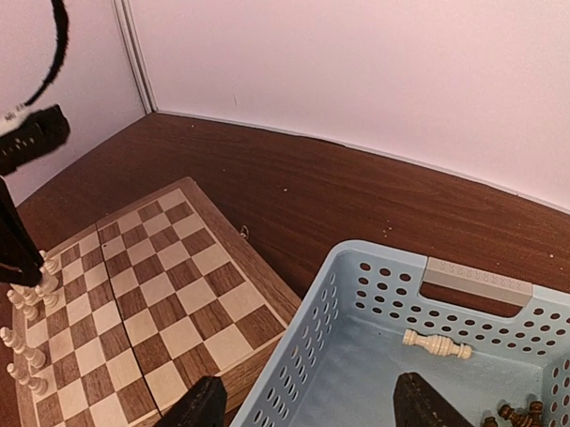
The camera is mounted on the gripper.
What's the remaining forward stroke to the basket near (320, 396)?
About 3.2 inches.
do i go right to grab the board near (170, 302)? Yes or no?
No.
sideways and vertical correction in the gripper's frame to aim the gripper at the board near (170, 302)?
Left by 4.8 inches; down by 3.2 inches.
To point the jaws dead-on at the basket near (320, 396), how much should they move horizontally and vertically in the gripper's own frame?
Right by 0.4 inches; down by 4.7 inches.
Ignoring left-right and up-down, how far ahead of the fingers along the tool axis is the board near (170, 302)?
About 5.8 inches.
